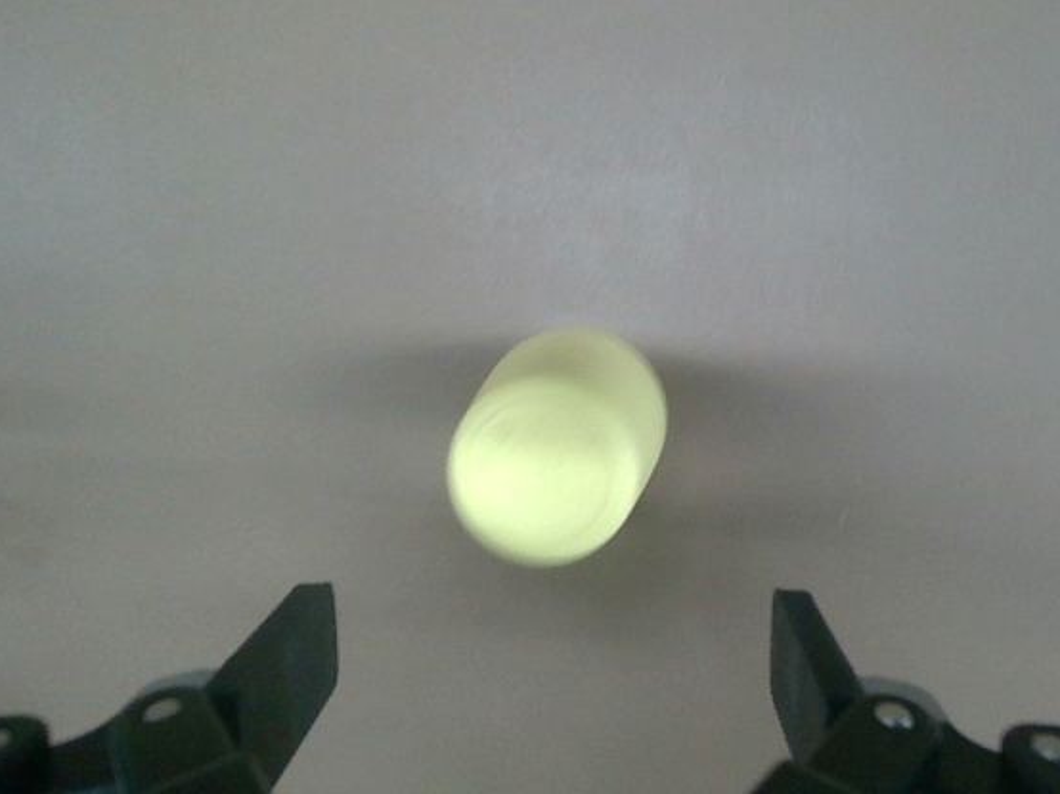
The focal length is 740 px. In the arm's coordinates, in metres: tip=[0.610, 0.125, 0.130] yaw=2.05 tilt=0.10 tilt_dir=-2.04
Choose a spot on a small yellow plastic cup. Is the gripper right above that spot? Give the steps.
Small yellow plastic cup: pixel (559, 444)
Going straight down, the gripper lands at: (581, 533)
Offset right in the picture ≈ -0.006 m
Offset up in the picture ≈ 0.026 m
Picture right, in the arm's axes = (cos(yaw), sin(yaw)) = (cos(2.05), sin(2.05)) = (-0.461, 0.887)
Picture up, in the arm's axes = (-sin(yaw), cos(yaw)) = (-0.887, -0.461)
Move = offset right * picture right + offset up * picture up = -0.006 * (-0.461, 0.887) + 0.026 * (-0.887, -0.461) = (-0.020, -0.017) m
New position = tip + move = (0.610, 0.125) + (-0.020, -0.017) = (0.590, 0.108) m
Length of the move = sqrt((-0.020)^2 + (-0.017)^2) = 0.026 m
Lined up (within 0.02 m)? 0.026 >= 0.02, so no
